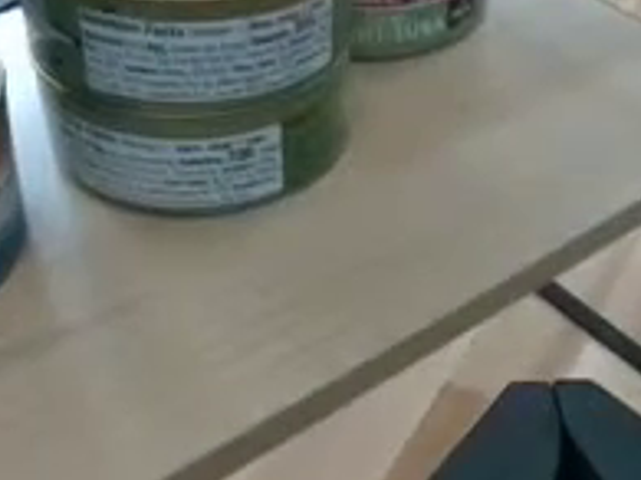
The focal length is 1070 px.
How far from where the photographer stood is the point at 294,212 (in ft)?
0.956

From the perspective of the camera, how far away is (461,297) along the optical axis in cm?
26.8

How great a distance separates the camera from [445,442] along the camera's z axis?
1.349 feet

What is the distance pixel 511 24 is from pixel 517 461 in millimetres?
307

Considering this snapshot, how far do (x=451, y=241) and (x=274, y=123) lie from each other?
5.6cm

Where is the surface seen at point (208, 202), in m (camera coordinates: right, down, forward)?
(-0.028, -0.010, 0.285)

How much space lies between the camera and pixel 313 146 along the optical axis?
29.0 centimetres

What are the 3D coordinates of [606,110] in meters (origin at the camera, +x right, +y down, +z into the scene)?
(0.092, -0.041, 0.331)

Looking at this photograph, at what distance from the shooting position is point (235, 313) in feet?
0.864

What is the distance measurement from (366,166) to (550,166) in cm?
5.4

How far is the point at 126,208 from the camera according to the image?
29.4 cm

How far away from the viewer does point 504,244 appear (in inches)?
11.17

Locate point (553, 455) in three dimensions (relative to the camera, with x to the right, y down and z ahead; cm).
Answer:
(1.9, 1.7, 8.4)

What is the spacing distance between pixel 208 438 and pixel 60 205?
91 mm

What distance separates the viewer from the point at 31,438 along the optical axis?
23.6 centimetres

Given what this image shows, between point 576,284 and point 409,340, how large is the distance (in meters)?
0.239

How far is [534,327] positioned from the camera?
1.494ft

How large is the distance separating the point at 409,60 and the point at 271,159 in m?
0.088

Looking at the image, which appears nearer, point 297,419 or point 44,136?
point 297,419
